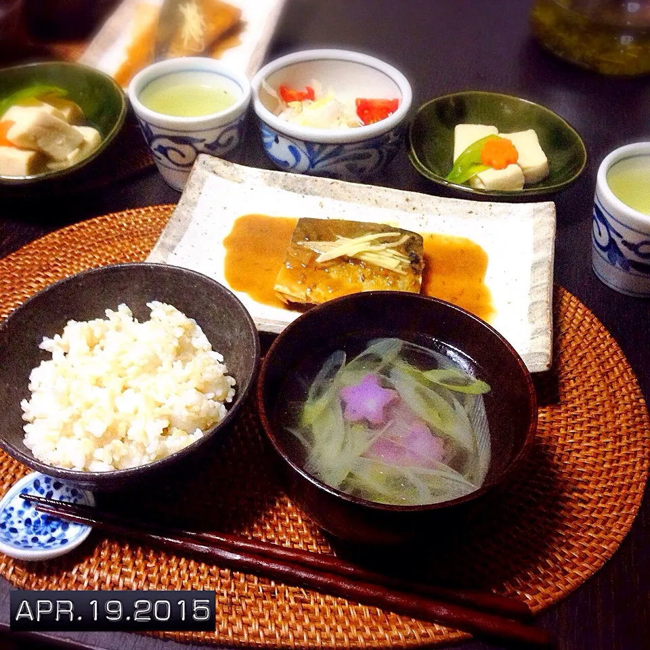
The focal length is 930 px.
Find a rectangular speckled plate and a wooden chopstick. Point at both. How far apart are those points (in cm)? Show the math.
Rectangular speckled plate: pixel (364, 202), depth ≈ 54.0 cm
Wooden chopstick: pixel (301, 575), depth ≈ 39.3 cm
Gap in the image plane ≈ 18.0 cm
Depth gap = 54.0 − 39.3 = 14.7 cm
Distance = √(gap in the image plane² + depth gap²) = √(18.0² + 14.7²) = 23.2 cm
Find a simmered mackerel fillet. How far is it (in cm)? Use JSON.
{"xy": [349, 261], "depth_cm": 50.0}
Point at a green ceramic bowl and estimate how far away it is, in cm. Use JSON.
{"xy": [506, 120], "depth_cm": 60.9}
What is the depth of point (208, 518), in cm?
41.5
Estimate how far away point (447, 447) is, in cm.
41.0
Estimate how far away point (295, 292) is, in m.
0.485
